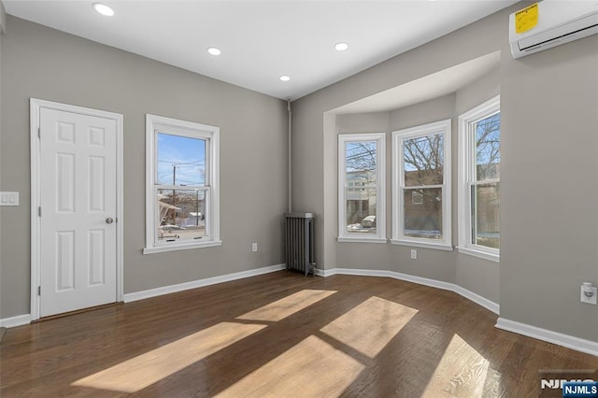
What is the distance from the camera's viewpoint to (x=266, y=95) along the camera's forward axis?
476cm

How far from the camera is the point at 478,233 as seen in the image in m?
3.40

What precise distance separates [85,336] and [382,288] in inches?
126

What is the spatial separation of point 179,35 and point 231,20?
2.13 ft

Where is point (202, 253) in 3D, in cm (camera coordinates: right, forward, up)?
(-133, 398, -75)

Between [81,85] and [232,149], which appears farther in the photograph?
[232,149]

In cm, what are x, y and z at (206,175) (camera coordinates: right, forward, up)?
(-133, 417, 34)

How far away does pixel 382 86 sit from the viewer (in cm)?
367

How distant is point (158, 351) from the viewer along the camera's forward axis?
2197 millimetres

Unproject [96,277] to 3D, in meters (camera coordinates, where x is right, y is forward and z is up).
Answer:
(-2.21, 3.15, -0.86)

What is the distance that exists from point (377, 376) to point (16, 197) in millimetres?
3474

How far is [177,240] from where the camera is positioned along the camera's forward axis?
3855 millimetres

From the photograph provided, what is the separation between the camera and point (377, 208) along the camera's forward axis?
14.8 ft

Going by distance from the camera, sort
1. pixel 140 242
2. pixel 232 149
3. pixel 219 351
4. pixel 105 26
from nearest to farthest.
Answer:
pixel 219 351
pixel 105 26
pixel 140 242
pixel 232 149

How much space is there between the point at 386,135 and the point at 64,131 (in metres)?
4.07

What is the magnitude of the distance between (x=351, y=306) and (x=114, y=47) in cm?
394

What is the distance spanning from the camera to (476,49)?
2805mm

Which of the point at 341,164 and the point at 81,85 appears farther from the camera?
the point at 341,164

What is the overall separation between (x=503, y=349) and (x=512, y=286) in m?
0.60

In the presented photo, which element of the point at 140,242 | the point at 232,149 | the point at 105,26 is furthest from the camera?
the point at 232,149

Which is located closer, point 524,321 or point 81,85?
point 524,321

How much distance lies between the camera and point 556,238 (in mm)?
2305

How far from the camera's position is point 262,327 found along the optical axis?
2615mm
